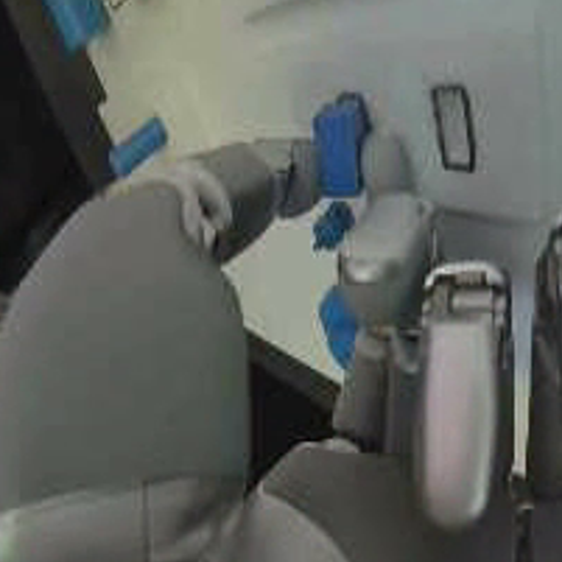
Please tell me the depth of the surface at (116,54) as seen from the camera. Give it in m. 0.240
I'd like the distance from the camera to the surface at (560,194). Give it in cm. 9.1
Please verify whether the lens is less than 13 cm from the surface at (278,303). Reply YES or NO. NO
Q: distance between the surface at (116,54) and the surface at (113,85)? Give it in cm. 3.3
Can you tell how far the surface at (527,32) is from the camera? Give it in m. 0.073
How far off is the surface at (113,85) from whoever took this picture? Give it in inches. 10.6
